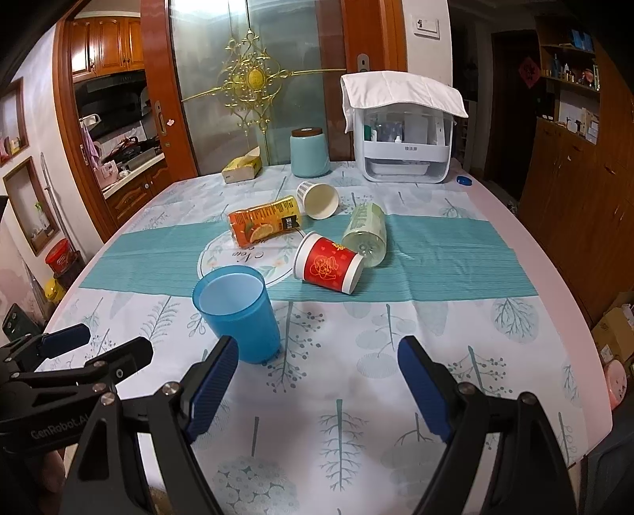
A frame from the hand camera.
In terms of distance to the camera, which is greater: the point at (464, 131) or the point at (159, 104)? Reply in plain English.
I'd go with the point at (464, 131).
I want to know how far the point at (411, 416) is from the camera. Roughly is fine. Reply in plain English.
Its depth is about 19 cm.
Camera distance of the point at (153, 130)? Roughly is fine. Reply in plain English.
That's 173 cm.
Of the point at (264, 126) and the point at (287, 395), is the latter farther from the camera? Reply YES or NO.
NO
Now find how far the point at (411, 416) is from the point at (159, 104). Roughly is fine. Reply in plain English.
Straight line: 113 cm.
